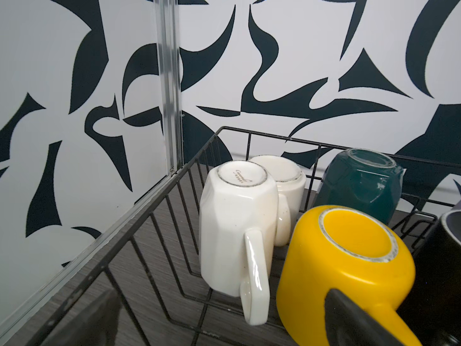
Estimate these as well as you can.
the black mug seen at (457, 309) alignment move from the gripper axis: Right 168 mm; down 54 mm.
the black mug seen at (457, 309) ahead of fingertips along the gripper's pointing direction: 32 mm.
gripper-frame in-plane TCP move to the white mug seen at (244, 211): Right 18 mm; up 6 mm.
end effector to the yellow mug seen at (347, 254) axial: 39 mm.
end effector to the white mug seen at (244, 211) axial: 59 mm.
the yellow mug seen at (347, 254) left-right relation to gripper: Right.
